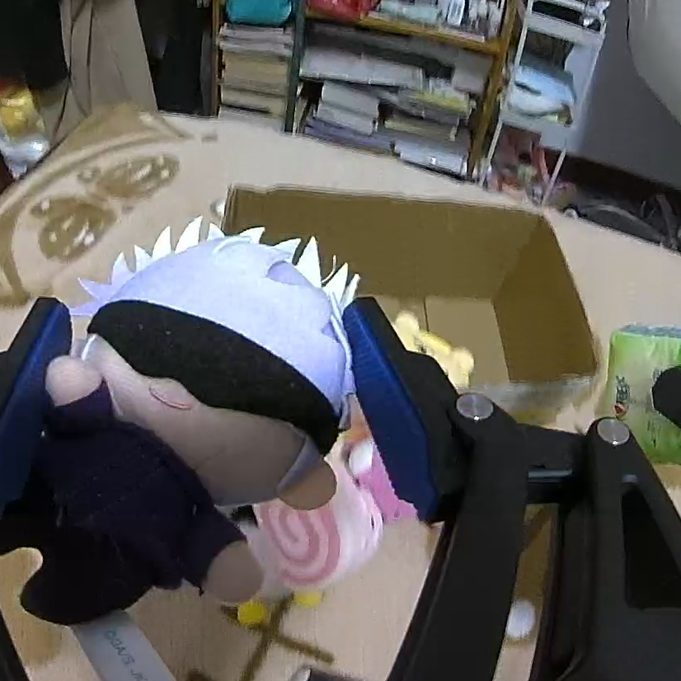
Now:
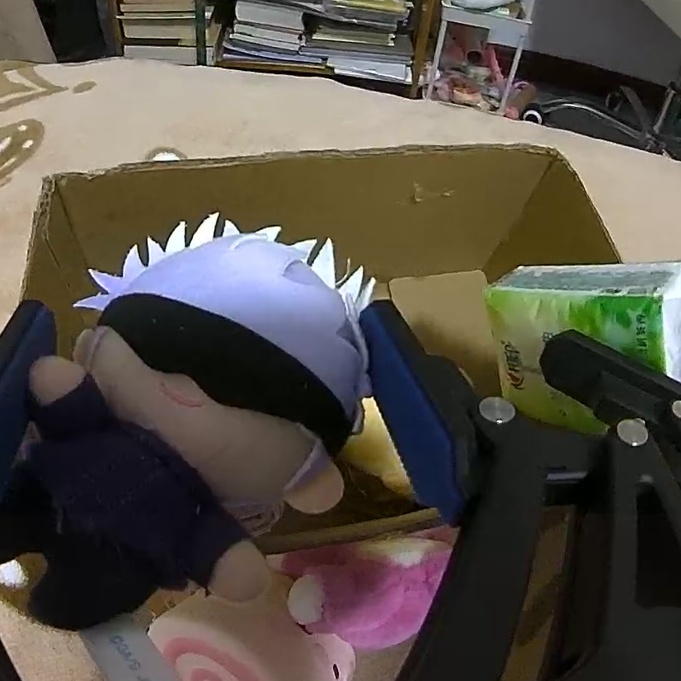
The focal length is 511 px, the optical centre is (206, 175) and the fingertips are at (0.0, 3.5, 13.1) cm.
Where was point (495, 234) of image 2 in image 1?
[495, 280]
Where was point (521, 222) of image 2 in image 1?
[512, 273]
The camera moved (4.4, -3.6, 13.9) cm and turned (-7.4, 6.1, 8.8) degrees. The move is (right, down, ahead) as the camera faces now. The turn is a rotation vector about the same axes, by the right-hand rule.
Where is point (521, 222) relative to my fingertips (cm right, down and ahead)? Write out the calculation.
Match in image 1: (512, 273)
Lens distortion: too large to triangulate
Estimated depth ≈ 24.6 cm
Right of the camera ≈ 17.7 cm
Down from the camera ≈ 2.6 cm
From the fingertips = (right, down, depth) - fingertips = (17.7, 2.6, 24.6) - (0.0, 3.5, 13.1) = (17.7, -0.9, 11.5) cm
Would the fingertips close on that exact spot? no
